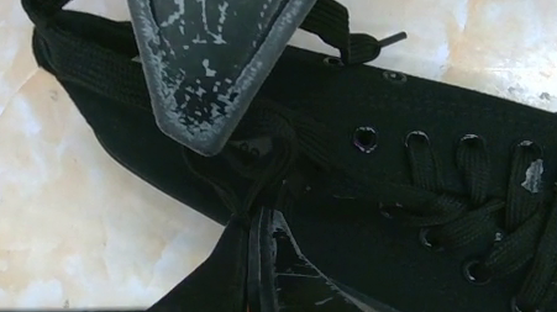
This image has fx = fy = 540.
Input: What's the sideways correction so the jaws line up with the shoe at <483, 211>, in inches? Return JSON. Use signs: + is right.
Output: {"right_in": 2.6}
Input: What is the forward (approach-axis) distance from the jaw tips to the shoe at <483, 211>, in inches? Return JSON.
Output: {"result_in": 0.3}
